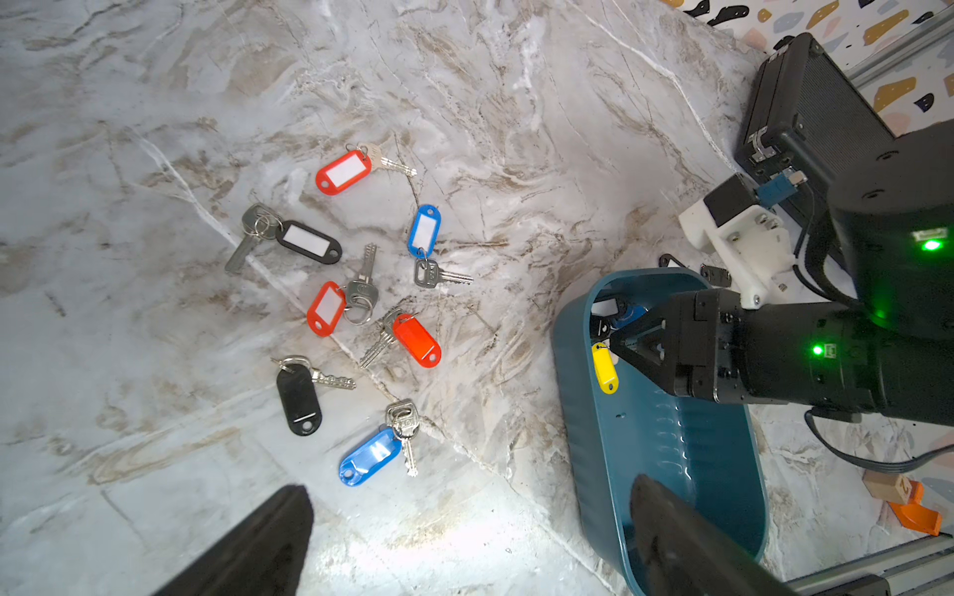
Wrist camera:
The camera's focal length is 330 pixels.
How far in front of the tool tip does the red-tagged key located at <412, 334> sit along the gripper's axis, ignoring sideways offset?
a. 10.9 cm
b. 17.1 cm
b
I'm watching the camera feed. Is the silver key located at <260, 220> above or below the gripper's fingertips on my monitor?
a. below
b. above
b
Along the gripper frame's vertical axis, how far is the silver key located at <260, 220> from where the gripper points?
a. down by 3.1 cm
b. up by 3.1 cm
b
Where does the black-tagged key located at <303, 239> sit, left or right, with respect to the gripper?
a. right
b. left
b
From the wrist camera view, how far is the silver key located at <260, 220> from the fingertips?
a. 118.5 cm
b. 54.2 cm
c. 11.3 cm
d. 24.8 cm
d
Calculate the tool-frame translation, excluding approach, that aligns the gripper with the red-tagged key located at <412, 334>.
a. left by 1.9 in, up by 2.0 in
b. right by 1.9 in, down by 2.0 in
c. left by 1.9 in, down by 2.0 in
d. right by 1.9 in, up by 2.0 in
c
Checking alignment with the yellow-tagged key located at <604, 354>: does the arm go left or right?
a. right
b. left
a
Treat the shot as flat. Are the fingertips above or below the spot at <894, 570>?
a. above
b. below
a
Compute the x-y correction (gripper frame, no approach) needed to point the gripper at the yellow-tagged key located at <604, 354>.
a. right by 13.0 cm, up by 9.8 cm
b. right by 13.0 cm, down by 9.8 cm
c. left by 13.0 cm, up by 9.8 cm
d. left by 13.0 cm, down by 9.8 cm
b
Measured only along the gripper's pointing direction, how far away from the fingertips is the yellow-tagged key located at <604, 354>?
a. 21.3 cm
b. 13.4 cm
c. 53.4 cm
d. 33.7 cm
a
